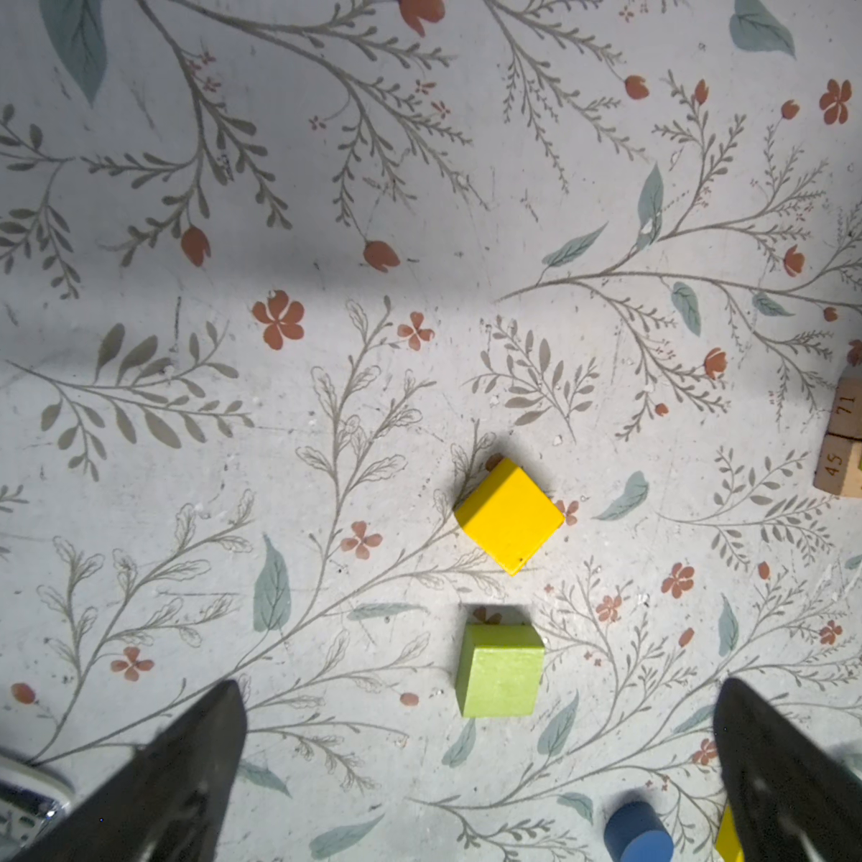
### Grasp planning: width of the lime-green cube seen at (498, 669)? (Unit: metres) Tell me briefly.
Around 0.034 meters, I'd say.

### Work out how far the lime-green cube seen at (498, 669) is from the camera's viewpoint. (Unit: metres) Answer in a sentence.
The lime-green cube seen at (498, 669) sits about 0.192 meters away.

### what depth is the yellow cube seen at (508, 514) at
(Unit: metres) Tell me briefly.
Estimated at 0.181 meters.

